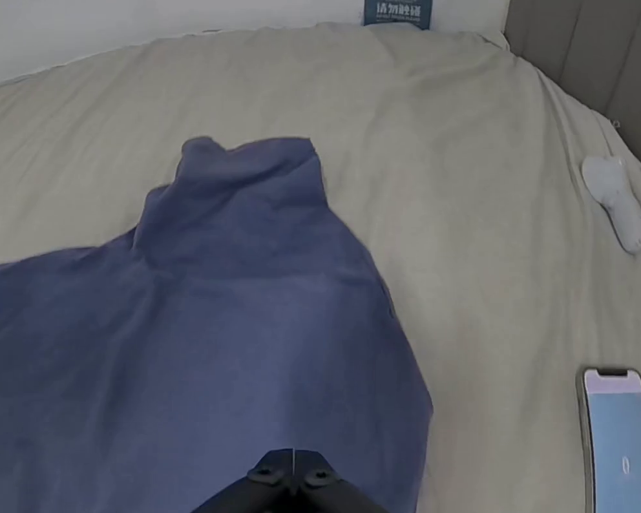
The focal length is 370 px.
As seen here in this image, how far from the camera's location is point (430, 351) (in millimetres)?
241

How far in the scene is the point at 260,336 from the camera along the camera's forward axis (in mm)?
233

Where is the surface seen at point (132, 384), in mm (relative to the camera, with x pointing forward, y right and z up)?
(213, -125, -83)

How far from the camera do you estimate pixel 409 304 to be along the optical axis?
0.264 meters

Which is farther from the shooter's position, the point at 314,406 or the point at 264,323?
the point at 264,323

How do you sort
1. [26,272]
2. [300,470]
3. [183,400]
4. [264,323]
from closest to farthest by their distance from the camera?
[300,470] → [183,400] → [264,323] → [26,272]

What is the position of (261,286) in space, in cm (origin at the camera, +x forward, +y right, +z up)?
(25.8, -4.2, -2.1)

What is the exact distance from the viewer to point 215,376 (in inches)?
8.58

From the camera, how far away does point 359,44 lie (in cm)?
65.7

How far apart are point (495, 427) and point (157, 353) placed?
23.3cm

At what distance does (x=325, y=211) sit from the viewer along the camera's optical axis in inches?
12.18

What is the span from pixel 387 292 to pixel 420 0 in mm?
920

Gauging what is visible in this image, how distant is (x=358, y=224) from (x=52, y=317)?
0.270 m

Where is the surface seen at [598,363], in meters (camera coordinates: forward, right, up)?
(0.229, 0.221, -0.076)

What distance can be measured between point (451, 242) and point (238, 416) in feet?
0.717

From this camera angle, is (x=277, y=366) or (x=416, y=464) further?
(x=277, y=366)

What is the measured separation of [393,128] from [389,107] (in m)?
0.053

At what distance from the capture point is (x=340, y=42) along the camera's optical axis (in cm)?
66.9

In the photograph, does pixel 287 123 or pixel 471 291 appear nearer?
pixel 471 291

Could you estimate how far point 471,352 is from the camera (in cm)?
24.0

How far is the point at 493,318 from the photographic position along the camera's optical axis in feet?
0.841

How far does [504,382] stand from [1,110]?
1.010 meters

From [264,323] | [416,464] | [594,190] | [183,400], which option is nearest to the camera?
[416,464]
